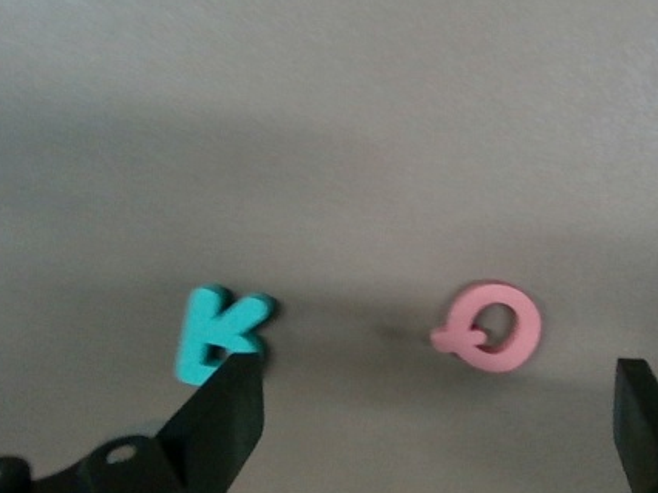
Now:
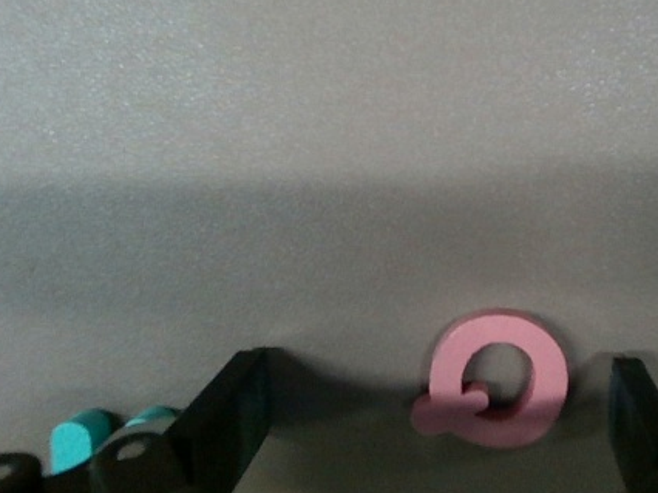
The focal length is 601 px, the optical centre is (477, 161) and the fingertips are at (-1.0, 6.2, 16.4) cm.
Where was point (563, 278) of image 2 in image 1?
[550, 272]
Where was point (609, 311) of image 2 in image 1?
[574, 300]
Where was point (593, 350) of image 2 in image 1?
[559, 322]
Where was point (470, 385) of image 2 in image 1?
[476, 327]
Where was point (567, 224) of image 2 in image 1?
[561, 240]
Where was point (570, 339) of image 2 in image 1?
[546, 311]
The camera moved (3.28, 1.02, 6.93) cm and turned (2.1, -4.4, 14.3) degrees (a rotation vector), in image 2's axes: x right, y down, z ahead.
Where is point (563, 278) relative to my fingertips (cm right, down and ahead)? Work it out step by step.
In image 1: (550, 272)
Lens distortion: small
With the camera's turn undone = (550, 272) rotated by (-2.1, 4.4, -14.3) degrees = (626, 269)
Parallax in x = 626 − 563 = 63 px
Pixels from centre = 626 − 477 = 149 px
Depth = (focal length × move right − pixels from centre × move ahead) ÷ parallax = (601 × 3.28 − 149 × 6.93) ÷ 63 = (1971.28 − 1032.57) ÷ 63 = 938.71 ÷ 63 = 14.9 cm
Right of the camera = (x − centre x) × depth ÷ focal length = (563 − 477) × 14.9 ÷ 601 = 2.1 cm
Down from the camera = (y − centre y) × depth ÷ focal length = (278 − 161) × 14.9 ÷ 601 = 2.9 cm
From the fingertips = (right, down, depth) − fingertips = (2.1, 2.9, 14.9) − (-1.0, 6.2, 16.4) = (3.1, -3.3, -1.5) cm
Is that point where the fingertips would close? no
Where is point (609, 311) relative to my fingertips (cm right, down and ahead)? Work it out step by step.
In image 1: (574, 300)
Lens distortion: small
With the camera's turn undone = (574, 300) rotated by (-2.1, 4.4, -14.3) degrees = (658, 291)
Parallax in x = 658 − 609 = 49 px
Pixels from centre = 658 − 477 = 181 px
Depth = (focal length × move right − pixels from centre × move ahead) ÷ parallax = (601 × 3.28 − 181 × 6.93) ÷ 49 = (1971.28 − 1254.33) ÷ 49 = 716.95 ÷ 49 = 14.6 cm
Right of the camera = (x − centre x) × depth ÷ focal length = (609 − 477) × 14.6 ÷ 601 = 3.2 cm
Down from the camera = (y − centre y) × depth ÷ focal length = (311 − 161) × 14.6 ÷ 601 = 3.6 cm
From the fingertips = (right, down, depth) − fingertips = (3.2, 3.6, 14.6) − (-1.0, 6.2, 16.4) = (4.2, -2.6, -1.8) cm
Is that point where the fingertips would close? no
